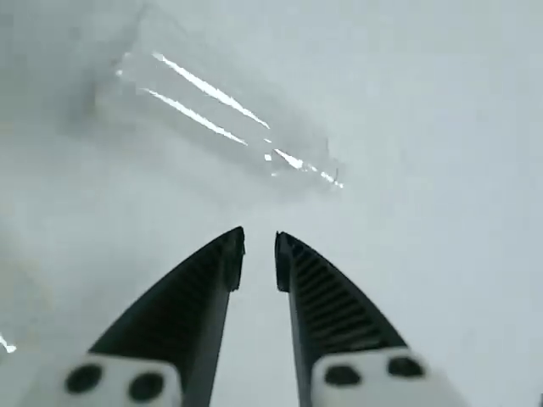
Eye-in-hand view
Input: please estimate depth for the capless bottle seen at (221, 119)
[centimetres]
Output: About 18.4 centimetres.
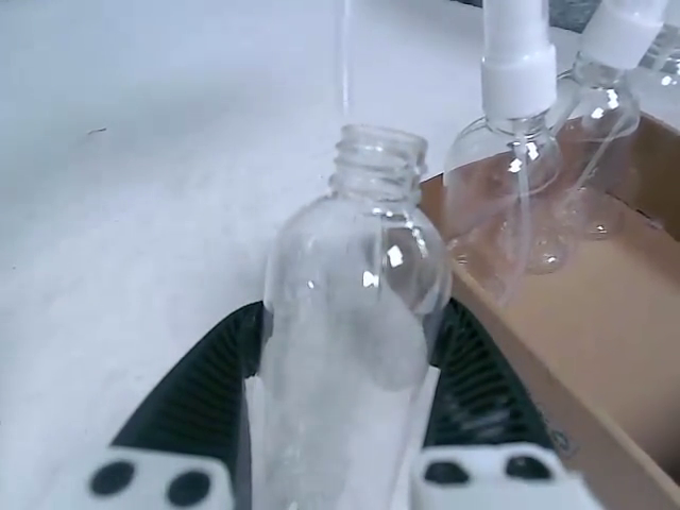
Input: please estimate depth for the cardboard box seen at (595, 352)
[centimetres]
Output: About 22.0 centimetres.
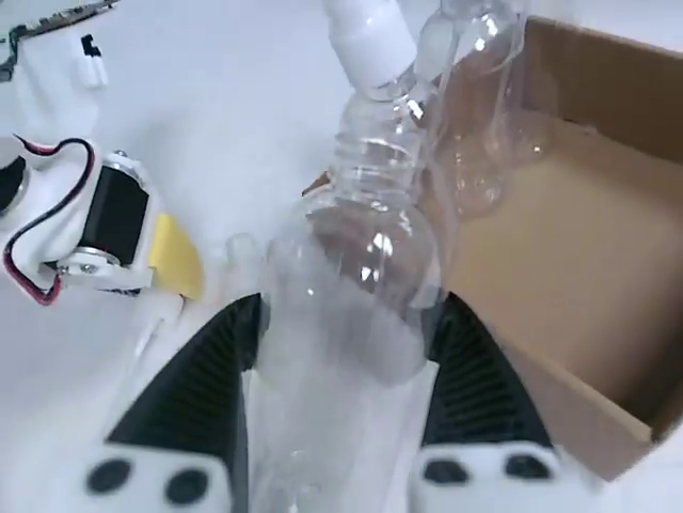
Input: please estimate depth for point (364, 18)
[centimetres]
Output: About 12.7 centimetres.
